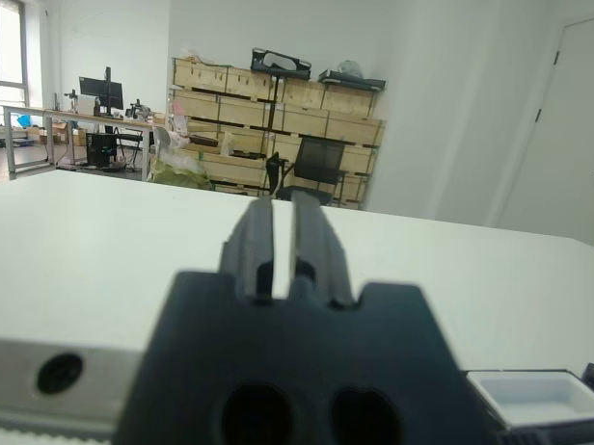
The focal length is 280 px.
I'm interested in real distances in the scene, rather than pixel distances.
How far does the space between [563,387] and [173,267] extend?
35.8 cm

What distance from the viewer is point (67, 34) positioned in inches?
125.20

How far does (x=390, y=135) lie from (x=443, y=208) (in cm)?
79.9

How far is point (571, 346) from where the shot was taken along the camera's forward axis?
11.87 inches

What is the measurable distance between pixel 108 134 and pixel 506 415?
13.759ft

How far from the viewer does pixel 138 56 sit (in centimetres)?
325.0

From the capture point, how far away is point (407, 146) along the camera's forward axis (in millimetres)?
2520

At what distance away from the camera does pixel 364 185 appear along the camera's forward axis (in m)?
2.816

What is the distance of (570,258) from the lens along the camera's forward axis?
0.624 m

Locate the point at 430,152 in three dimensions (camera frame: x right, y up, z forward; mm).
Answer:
(1136, 597, 2511)

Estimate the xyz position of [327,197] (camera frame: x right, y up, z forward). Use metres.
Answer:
(0.247, 0.202, 2.354)

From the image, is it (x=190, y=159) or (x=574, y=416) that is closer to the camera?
(x=574, y=416)

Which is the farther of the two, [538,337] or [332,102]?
[332,102]

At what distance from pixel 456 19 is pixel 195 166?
236.4 centimetres

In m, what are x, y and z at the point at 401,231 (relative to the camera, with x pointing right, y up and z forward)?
(0.216, -0.019, 0.605)

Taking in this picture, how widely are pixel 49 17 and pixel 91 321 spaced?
15.627 feet

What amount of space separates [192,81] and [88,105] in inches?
56.52

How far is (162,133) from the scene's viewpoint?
7.623 ft

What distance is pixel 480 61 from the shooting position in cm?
232.1

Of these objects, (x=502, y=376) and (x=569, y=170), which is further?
(x=569, y=170)

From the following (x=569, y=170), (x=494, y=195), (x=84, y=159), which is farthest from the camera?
(x=84, y=159)

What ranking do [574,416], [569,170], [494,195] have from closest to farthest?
[574,416], [569,170], [494,195]

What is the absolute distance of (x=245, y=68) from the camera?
265.3cm
